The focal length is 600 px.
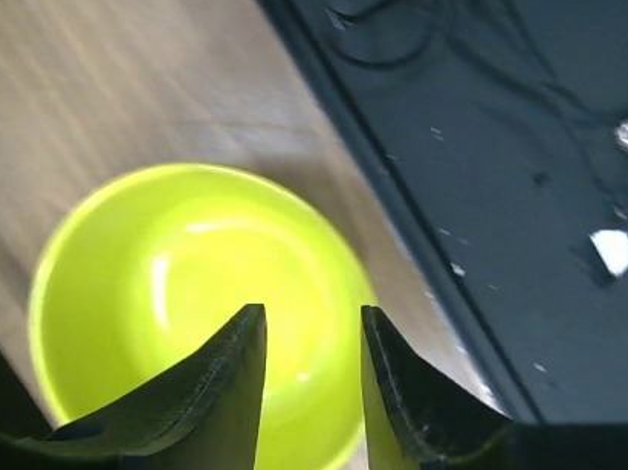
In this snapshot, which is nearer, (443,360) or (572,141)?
(572,141)

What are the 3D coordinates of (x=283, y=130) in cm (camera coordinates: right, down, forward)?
(-1.1, -3.8, 22.0)

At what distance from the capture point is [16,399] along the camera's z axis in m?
0.226

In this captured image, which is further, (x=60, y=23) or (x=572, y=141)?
(x=60, y=23)

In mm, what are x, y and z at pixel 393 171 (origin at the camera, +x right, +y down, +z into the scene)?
(29, -23, 215)

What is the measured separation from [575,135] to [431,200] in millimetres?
54

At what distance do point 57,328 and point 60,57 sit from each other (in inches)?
4.13

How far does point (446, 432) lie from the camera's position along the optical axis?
72mm

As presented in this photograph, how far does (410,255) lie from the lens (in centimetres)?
21.9

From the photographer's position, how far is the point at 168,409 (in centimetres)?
8.4

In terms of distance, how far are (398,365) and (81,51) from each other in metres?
0.187

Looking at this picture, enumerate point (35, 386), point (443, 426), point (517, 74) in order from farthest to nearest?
point (35, 386), point (517, 74), point (443, 426)

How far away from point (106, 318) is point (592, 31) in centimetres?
19.3

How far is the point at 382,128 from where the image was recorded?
213 mm

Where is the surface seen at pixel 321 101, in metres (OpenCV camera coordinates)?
(0.003, -0.048, 0.216)

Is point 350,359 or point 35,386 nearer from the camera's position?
point 350,359

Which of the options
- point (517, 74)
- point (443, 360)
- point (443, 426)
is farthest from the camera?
point (443, 360)

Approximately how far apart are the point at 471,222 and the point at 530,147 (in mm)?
33

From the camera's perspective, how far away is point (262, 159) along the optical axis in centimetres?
22.4

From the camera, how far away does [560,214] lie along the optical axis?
0.679ft

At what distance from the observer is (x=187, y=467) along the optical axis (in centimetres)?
7.6

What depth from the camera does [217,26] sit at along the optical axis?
0.717 feet

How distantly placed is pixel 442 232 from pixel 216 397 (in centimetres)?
14.1
